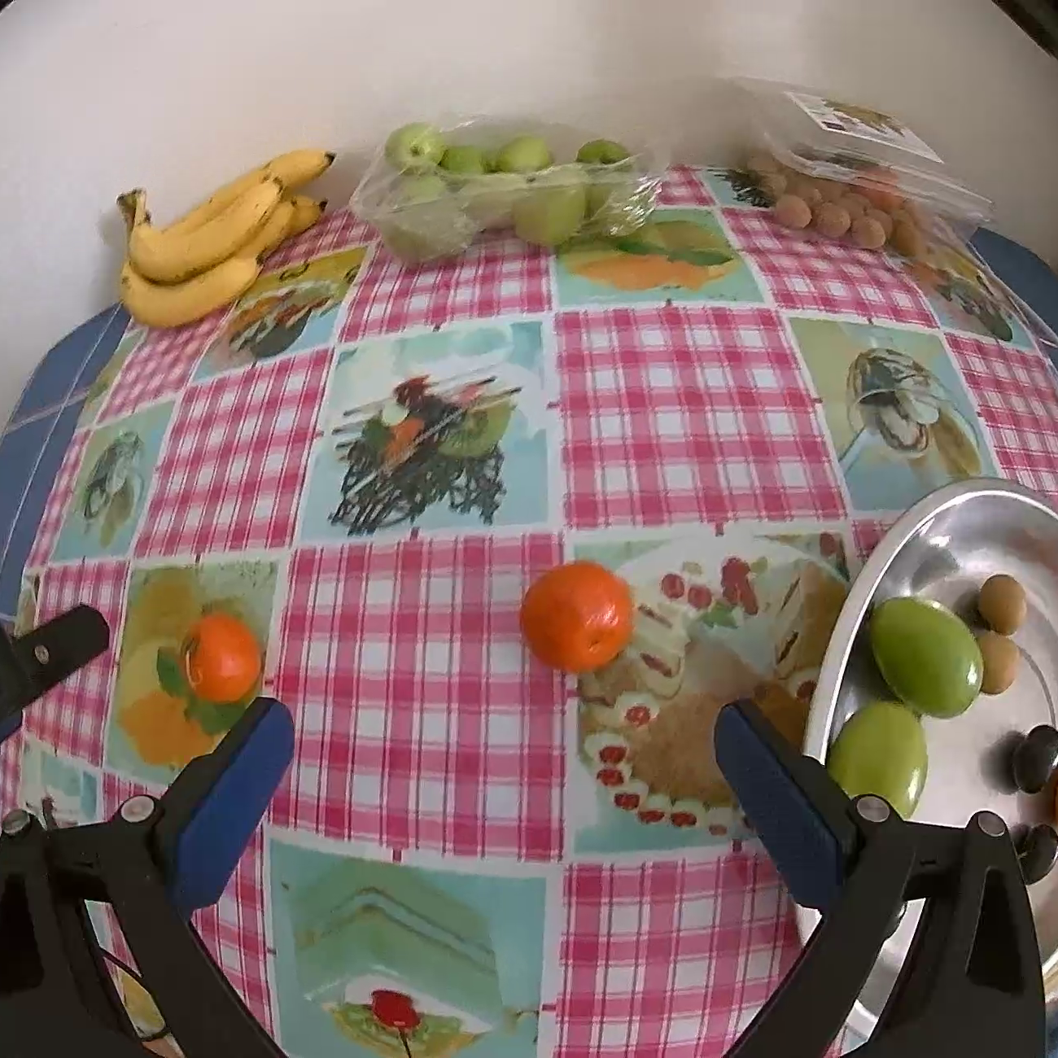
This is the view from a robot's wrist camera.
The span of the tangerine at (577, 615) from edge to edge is 3.5 centimeters.
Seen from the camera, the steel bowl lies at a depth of 14.0 centimeters.
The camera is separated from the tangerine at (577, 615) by 14.7 centimeters.
